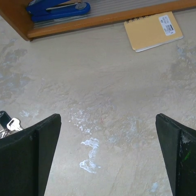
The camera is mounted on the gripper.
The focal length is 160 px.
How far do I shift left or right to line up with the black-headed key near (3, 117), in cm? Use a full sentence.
The lateral move that lines the hand up with the black-headed key near (3, 117) is 22.4 cm left.
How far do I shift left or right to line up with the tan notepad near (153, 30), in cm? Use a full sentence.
The lateral move that lines the hand up with the tan notepad near (153, 30) is 9.5 cm right.
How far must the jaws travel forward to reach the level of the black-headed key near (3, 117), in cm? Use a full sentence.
Looking down the gripper's axis, the fingertips are behind the black-headed key near (3, 117) by 10.1 cm.
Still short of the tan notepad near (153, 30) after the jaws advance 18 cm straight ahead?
yes
